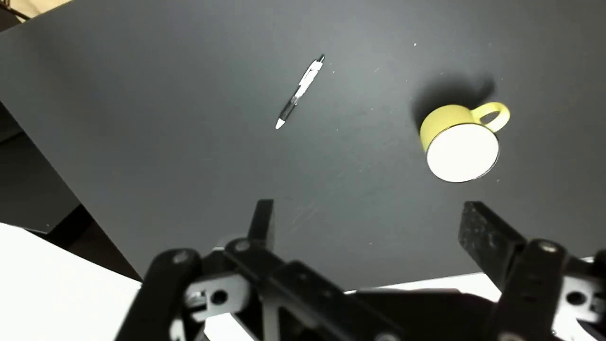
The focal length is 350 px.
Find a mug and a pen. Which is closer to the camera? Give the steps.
Mug: at (459, 141), depth ≈ 46.7 cm
Pen: at (314, 67), depth ≈ 52.2 cm
Depths: 46.7 < 52.2
Answer: mug
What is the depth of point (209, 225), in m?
0.718
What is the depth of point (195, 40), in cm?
52.3
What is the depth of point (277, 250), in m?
0.736
